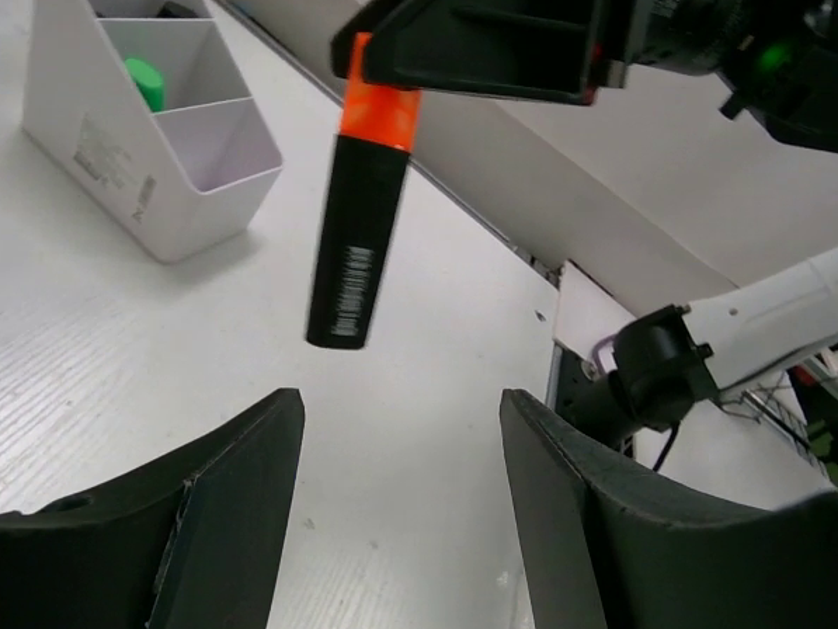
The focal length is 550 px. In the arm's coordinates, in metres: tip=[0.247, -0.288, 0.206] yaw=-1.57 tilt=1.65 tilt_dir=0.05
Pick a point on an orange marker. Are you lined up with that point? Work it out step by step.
Orange marker: at (375, 143)
Where the gripper would land, going straight down: (189, 607)
Gap right in the image: about -0.027 m (measured in the arm's xy plane; from this camera angle, the point appears right of the landing spot)
Gap up in the image: about 0.076 m
Image right, in the arm's axes = (cos(yaw), sin(yaw)) = (cos(-1.57), sin(-1.57)) = (0.001, -1.000)
Image up, in the arm's axes = (-sin(yaw), cos(yaw)) = (1.000, 0.001)
Move = gap right * image right + gap up * image up = -0.027 * (0.001, -1.000) + 0.076 * (1.000, 0.001) = (0.076, 0.027) m
Target = tip + move = (0.247, -0.288) + (0.076, 0.027) = (0.323, -0.261) m
Length of the move = sqrt(0.076^2 + 0.027^2) = 0.081 m
Lined up (within 0.02 m)? 0.081 >= 0.02, so no
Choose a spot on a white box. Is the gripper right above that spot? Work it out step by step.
White box: at (171, 157)
Where the gripper would land, going straight down: (189, 607)
Gap right in the image: about -0.098 m
Gap up in the image: about 0.212 m
Image right, in the arm's axes = (cos(yaw), sin(yaw)) = (cos(-1.57), sin(-1.57)) = (0.001, -1.000)
Image up, in the arm's axes = (-sin(yaw), cos(yaw)) = (1.000, 0.001)
Move = gap right * image right + gap up * image up = -0.098 * (0.001, -1.000) + 0.212 * (1.000, 0.001) = (0.212, 0.098) m
Target = tip + move = (0.247, -0.288) + (0.212, 0.098) = (0.459, -0.190) m
Length of the move = sqrt(0.212^2 + 0.098^2) = 0.234 m
Lined up (within 0.02 m)? 0.234 >= 0.02, so no
